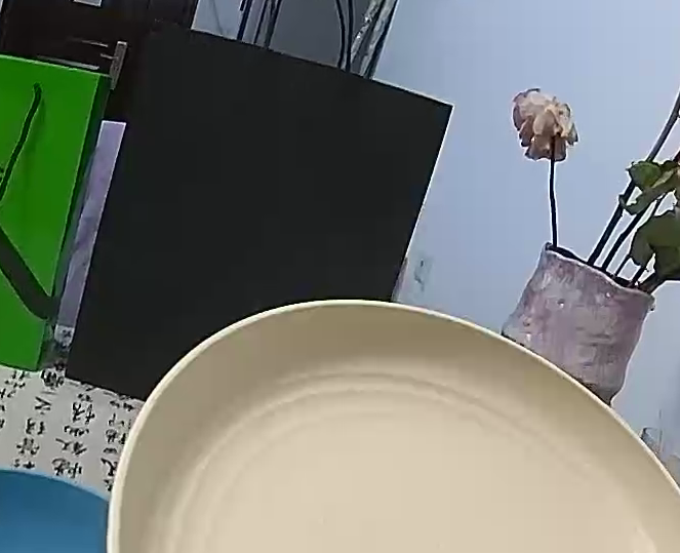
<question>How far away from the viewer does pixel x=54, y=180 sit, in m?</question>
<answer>0.639 m</answer>
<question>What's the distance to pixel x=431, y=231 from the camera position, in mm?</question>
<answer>2289 mm</answer>
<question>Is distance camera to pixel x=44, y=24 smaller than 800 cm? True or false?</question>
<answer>True</answer>
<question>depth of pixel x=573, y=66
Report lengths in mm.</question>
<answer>1678 mm</answer>
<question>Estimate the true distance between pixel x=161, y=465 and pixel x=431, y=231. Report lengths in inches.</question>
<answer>84.0 in</answer>
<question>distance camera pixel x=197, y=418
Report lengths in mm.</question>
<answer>204 mm</answer>
